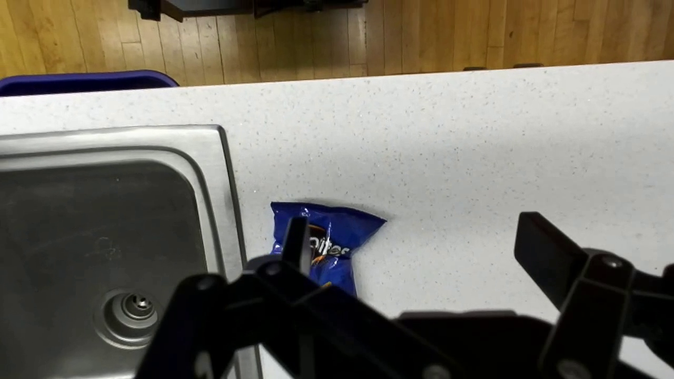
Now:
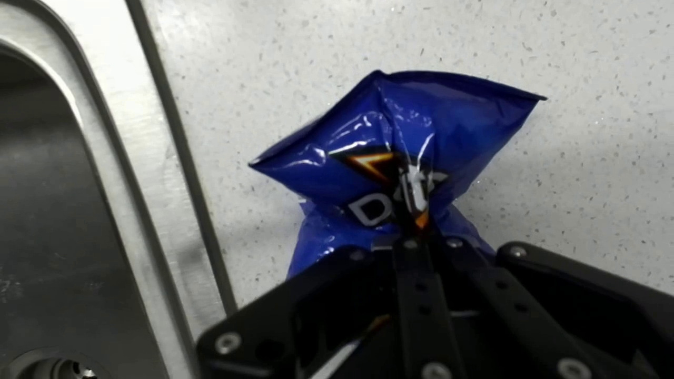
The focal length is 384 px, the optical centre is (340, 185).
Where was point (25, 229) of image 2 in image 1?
[129, 222]
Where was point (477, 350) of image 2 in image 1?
on the gripper
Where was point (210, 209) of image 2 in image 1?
[246, 244]
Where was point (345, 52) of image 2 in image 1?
[313, 189]
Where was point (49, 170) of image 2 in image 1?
[148, 193]
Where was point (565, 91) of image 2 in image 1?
[407, 216]
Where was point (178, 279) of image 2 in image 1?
[227, 271]
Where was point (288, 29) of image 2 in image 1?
[291, 177]
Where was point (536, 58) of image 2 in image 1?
[395, 201]
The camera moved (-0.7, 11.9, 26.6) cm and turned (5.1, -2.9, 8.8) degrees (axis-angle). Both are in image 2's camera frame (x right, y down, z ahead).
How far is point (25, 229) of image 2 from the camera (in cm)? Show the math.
Same point in image 1: (129, 222)
Lens distortion: small
Corrected for the turn = (129, 222) rotated by (-5.1, 2.9, -8.8) degrees = (161, 286)
Shift in x = 161 - 25 = 136 px
Pixels from centre = 161 - 340 = -179 px
Depth = (focal length × move right - pixels from centre × move ahead) / shift = (384 × (-0.7) - (-179) × 26.6) / 136 = (-268.8 - (-4761.4)) / 136 = 4492.6 / 136 = 33.0 cm
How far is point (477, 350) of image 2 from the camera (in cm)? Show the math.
Same point in image 1: it moves with the camera, so can't triangulate
Depth ≈ 8.4 cm
